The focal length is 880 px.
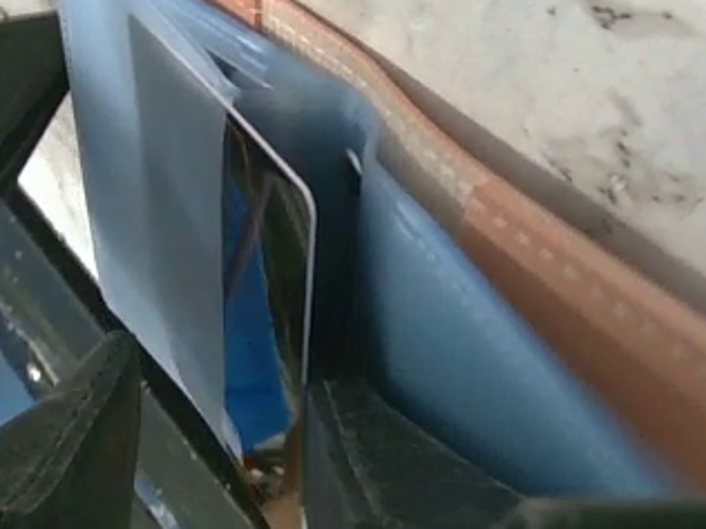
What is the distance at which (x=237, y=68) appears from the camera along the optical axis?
0.116 m

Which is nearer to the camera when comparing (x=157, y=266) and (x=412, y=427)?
(x=412, y=427)

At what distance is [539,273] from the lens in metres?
0.097

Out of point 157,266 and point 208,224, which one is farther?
point 157,266

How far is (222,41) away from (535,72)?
0.150 ft

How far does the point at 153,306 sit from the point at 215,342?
0.022m

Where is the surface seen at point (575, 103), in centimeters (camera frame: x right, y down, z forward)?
(2.2, -1.6, 9.0)

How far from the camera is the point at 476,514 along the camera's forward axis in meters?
0.076

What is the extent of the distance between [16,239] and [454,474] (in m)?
0.243

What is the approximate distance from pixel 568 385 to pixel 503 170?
2.5cm

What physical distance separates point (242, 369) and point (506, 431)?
0.060 meters

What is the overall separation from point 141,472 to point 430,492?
23.7 cm

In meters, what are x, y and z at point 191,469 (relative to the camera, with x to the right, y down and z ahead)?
(-0.048, 0.061, 0.260)

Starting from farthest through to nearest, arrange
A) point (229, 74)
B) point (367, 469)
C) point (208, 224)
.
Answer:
1. point (208, 224)
2. point (229, 74)
3. point (367, 469)

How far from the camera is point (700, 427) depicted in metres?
0.089

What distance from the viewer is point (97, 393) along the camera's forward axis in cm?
11.0

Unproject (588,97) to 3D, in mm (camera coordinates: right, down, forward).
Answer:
(23, -16, 88)

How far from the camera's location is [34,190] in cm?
24.5

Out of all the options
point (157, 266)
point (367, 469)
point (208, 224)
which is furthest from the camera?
point (157, 266)

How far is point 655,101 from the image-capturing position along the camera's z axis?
0.272 ft

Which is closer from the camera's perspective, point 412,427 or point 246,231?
point 412,427

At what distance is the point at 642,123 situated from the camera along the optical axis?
0.085 m

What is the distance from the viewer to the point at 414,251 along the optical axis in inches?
4.22
